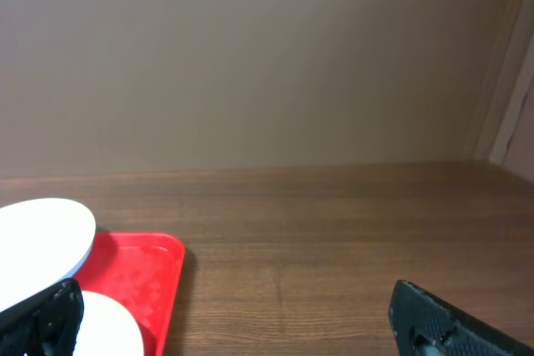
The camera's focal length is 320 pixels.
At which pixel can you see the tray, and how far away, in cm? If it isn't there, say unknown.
(145, 262), 38.0 cm

